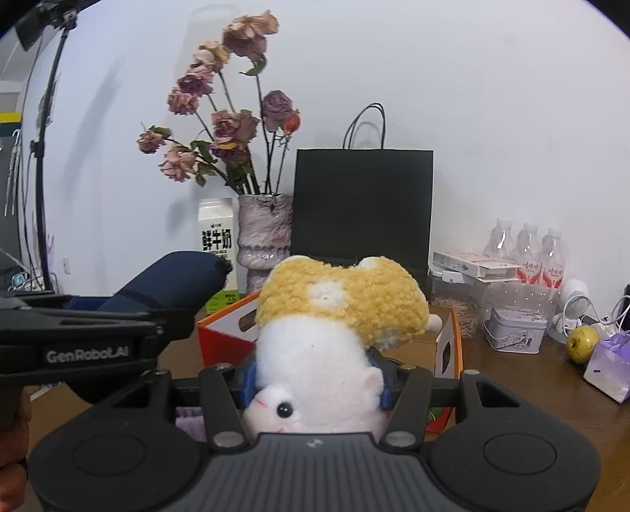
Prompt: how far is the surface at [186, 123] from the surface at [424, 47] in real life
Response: Looks like 65.0 centimetres.

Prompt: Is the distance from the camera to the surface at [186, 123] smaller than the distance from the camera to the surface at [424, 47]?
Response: no

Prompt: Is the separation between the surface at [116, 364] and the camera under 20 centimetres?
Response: yes

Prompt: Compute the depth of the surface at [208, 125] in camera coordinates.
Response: About 66.5 centimetres from the camera.

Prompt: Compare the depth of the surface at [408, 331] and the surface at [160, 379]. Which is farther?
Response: The surface at [408, 331] lies farther out.

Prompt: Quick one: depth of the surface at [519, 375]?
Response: Close to 35.7 centimetres.

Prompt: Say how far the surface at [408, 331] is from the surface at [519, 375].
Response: roughly 36.1 centimetres

